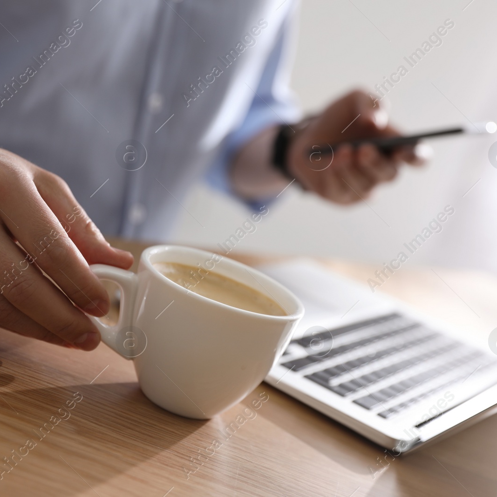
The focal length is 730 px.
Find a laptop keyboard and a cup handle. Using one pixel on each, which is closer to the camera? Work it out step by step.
Laptop keyboard: at (384, 362), depth ≈ 50.2 cm
Cup handle: at (124, 309), depth ≈ 40.7 cm
Depths: 40.7 < 50.2
Closer to the camera: cup handle
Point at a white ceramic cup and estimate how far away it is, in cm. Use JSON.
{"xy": [194, 331], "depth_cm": 37.4}
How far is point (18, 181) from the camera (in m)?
0.368
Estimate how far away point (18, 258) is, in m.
0.369
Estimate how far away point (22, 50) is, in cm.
70.6
